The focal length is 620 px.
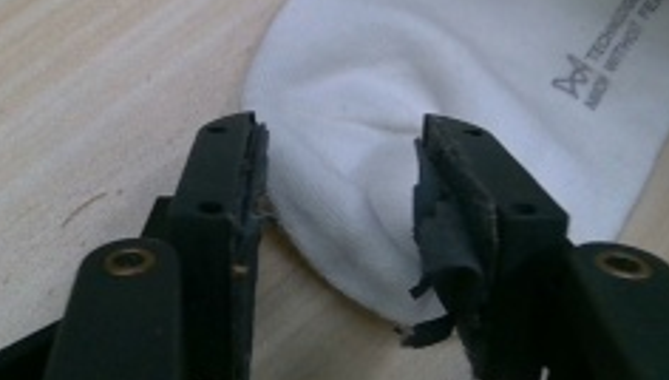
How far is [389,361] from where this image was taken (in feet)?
0.355

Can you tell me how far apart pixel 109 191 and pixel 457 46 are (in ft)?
0.238

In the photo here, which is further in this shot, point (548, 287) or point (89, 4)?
point (89, 4)

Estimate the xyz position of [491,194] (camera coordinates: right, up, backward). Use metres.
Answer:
(0.018, 0.000, -0.071)

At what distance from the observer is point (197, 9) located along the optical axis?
12.9 centimetres

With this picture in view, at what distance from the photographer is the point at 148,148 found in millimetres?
115

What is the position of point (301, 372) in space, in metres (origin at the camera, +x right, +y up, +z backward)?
(-0.006, -0.030, -0.105)

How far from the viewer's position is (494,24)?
0.130 meters

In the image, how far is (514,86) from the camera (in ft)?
0.408

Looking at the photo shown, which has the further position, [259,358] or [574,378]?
[259,358]

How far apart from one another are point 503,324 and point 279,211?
44 millimetres

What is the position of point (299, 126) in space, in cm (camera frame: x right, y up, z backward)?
(-0.6, 1.1, -10.6)

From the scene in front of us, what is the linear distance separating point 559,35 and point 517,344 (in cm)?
8.4

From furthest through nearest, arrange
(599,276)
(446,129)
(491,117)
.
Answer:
(491,117), (446,129), (599,276)

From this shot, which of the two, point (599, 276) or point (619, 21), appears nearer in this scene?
point (599, 276)

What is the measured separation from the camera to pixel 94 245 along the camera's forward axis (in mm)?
107

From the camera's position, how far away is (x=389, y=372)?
108 mm

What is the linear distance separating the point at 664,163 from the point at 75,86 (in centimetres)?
12.1

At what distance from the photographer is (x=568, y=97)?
4.96 inches

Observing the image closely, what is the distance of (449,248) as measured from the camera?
7.4 cm

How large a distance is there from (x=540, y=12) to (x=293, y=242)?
7.6 centimetres

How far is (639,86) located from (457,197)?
2.91 inches

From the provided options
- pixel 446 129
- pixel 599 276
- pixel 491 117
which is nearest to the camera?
pixel 599 276
